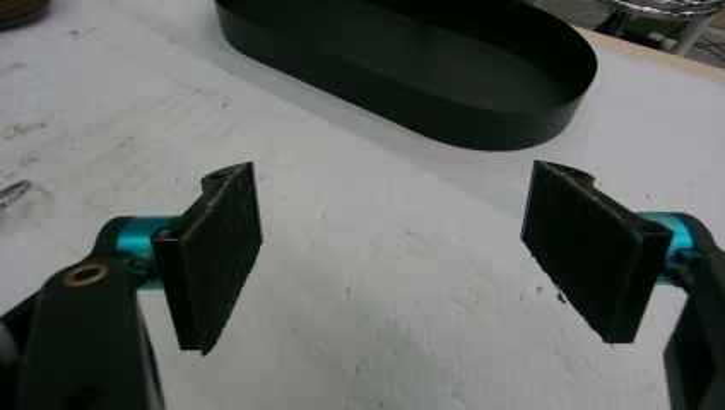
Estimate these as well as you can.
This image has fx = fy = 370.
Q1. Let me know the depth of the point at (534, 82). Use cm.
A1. 27.4 centimeters

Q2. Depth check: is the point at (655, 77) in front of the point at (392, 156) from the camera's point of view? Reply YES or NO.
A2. NO

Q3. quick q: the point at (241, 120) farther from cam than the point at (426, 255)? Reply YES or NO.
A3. YES

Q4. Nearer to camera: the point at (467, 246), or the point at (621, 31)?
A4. the point at (467, 246)

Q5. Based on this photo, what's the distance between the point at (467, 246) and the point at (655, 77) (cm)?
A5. 24.3 centimeters

